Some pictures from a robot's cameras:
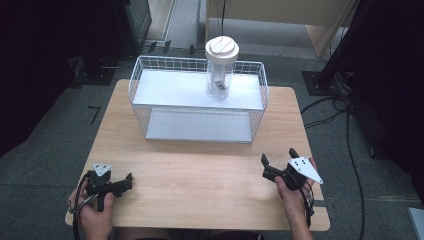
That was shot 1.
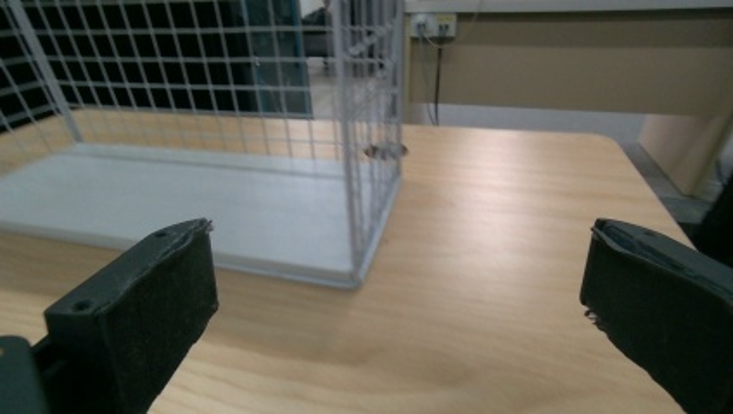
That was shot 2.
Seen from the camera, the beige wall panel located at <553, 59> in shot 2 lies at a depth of 143.5 centimetres.
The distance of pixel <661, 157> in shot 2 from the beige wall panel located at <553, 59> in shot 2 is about 67.7 centimetres.
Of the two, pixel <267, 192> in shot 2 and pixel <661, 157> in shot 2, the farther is pixel <661, 157> in shot 2.
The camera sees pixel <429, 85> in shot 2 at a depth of 163.1 centimetres.
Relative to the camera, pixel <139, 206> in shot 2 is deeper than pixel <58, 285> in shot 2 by 8.3 centimetres.
